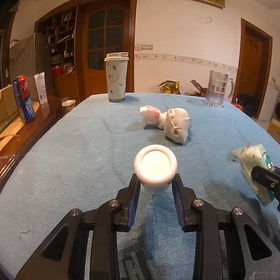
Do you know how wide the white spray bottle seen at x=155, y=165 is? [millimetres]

30 millimetres

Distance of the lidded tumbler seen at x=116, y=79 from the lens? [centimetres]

41.5 centimetres

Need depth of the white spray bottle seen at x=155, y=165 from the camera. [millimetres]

89 millimetres

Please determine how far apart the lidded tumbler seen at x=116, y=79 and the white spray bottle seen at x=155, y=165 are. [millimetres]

429 millimetres

